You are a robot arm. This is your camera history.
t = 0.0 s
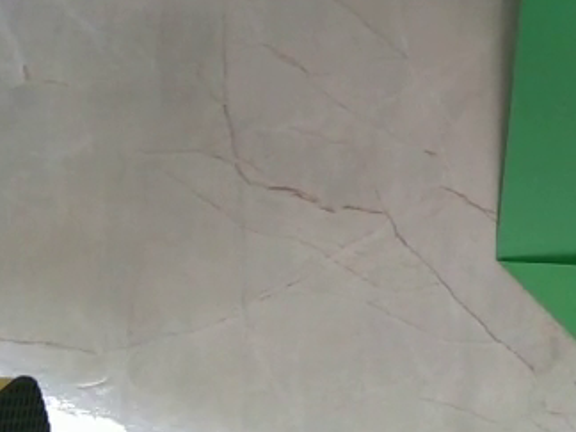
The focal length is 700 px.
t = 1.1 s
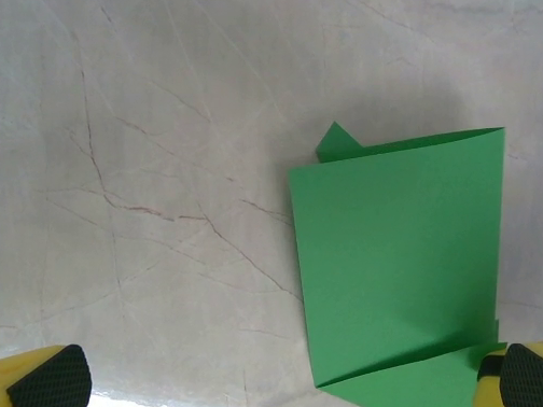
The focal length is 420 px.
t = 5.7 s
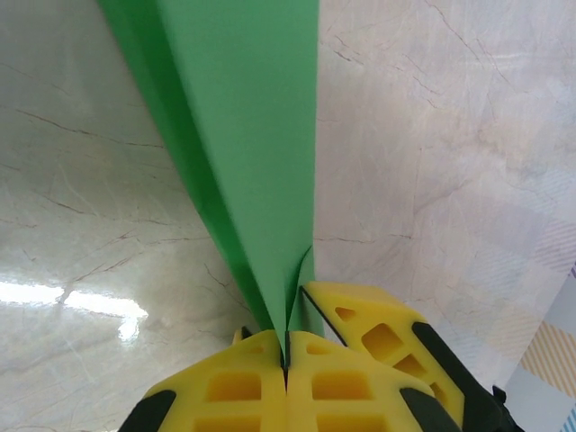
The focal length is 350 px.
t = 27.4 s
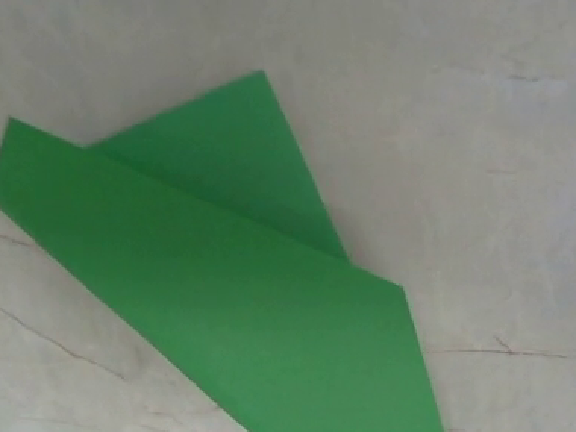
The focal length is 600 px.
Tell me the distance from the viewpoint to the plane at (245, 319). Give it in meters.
about 0.157 m

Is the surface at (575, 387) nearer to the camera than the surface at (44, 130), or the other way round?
the surface at (44, 130)

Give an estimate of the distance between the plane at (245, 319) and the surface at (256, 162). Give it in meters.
about 0.043 m

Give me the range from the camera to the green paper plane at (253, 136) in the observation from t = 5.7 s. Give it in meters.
about 0.133 m

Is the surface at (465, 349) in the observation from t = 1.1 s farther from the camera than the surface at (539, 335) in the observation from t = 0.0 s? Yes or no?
yes

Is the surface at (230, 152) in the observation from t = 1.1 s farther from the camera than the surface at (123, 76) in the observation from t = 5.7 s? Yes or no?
yes

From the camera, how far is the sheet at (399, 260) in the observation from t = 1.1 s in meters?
about 0.184 m

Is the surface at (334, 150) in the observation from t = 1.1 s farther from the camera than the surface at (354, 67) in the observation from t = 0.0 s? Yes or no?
yes

